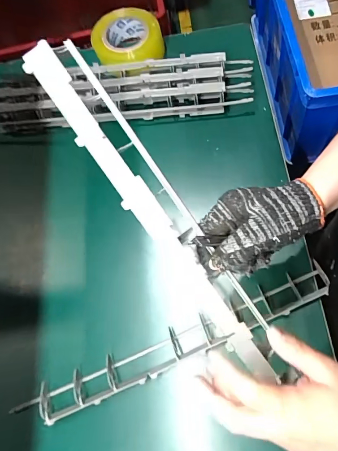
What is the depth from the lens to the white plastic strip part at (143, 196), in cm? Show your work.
Edge pixels: (35, 45), (277, 380)
Actual size across the line of sight ≈ 34.9 cm
Apparent size = sqrt((277 - 35)^2 + (380 - 45)^2) = 413 px
Focal length ≈ 340 px
Distance from the camera = focal length * actual size / apparent size = 340 * 34.9 / 413 = 28.7 cm
